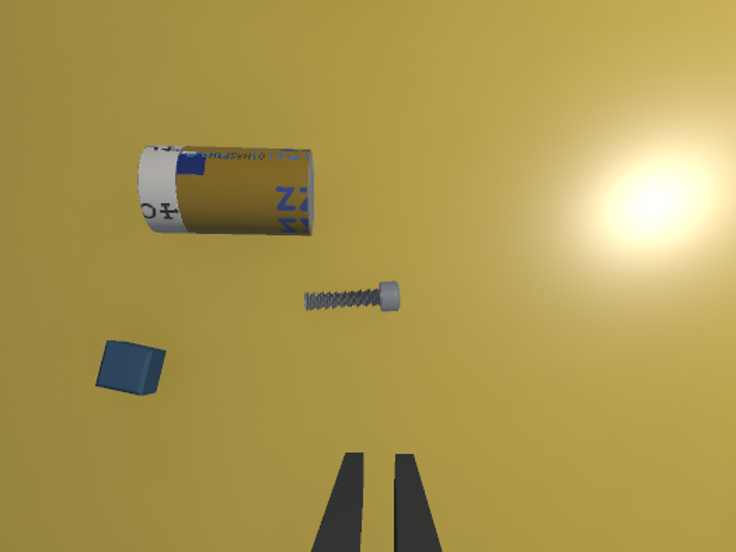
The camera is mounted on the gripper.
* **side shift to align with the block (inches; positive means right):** -3.7
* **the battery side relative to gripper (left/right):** left
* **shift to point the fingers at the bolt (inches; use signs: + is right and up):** [-0.4, 0.2]
